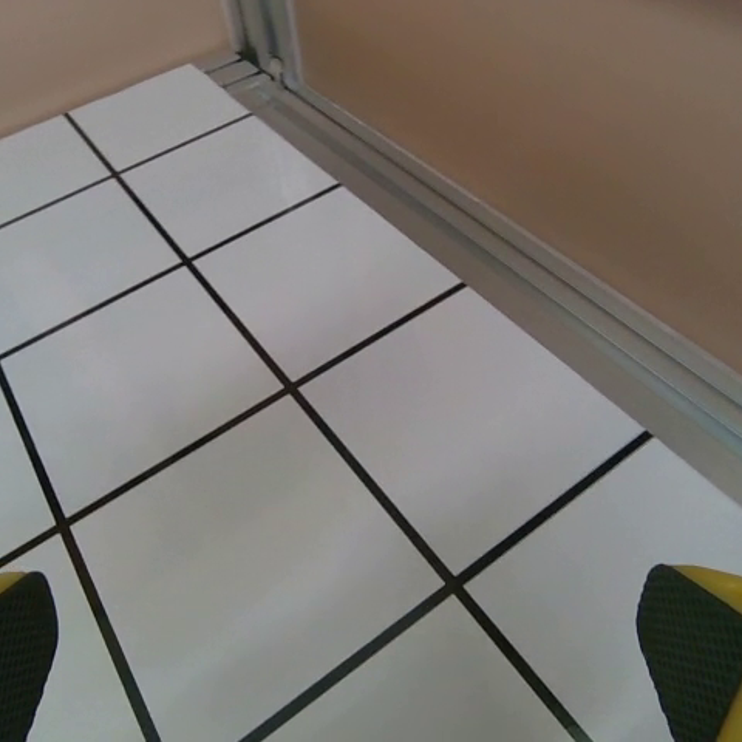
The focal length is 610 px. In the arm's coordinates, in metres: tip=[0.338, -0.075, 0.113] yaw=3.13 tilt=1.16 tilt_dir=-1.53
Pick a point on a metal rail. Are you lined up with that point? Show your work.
Metal rail: pixel (535, 294)
Where the gripper would land if lowered straight down: (390, 732)
Error right in the image ≈ 0.075 m
Error up in the image ≈ 0.167 m
Image right, in the arm's axes = (cos(yaw), sin(yaw)) = (cos(3.13), sin(3.13)) = (-1.000, 0.012)
Image up, in the arm's axes = (-sin(yaw), cos(yaw)) = (-0.012, -1.000)
Move = error right * image right + error up * image up = 0.075 * (-1.000, 0.012) + 0.167 * (-0.012, -1.000) = (-0.077, -0.166) m
Goal = tip + move = (0.338, -0.075) + (-0.077, -0.166) = (0.261, -0.241) m
Distance to move = sqrt((-0.077)^2 + (-0.166)^2) = 0.183 m
Lined up (within 0.02 m)? 0.183 >= 0.02, so no
